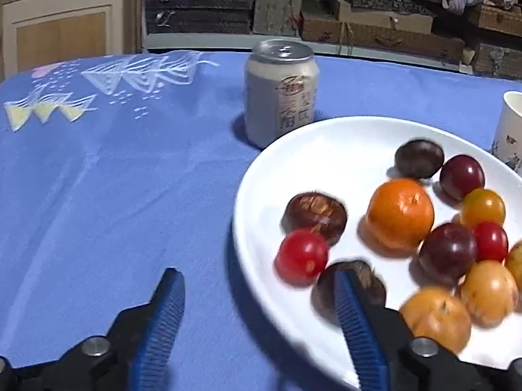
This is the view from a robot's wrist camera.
### I'm curious how wide the red tomato at 301,258 is. Report lengths in centimetres.
2.8 cm

### Compute the norm of the vector from the blue cloth at 26,235 to the red tomato at 301,258. Report lengths in centimetres.
20.7 cm

### At what distance from the camera does the orange at 400,216 appear, in centimetres?
21.5 cm

### What distance is there between the orange at 400,216 and the white plate at 344,160, in centimetres?
9.4 cm

### How far away from the viewer does the white plate sit, in centimetres?
29.8 cm

